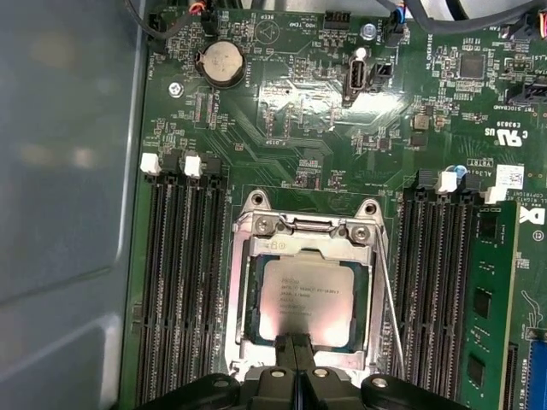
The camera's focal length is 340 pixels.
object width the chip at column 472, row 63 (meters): 0.012
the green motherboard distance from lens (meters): 0.170
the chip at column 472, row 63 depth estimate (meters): 0.165
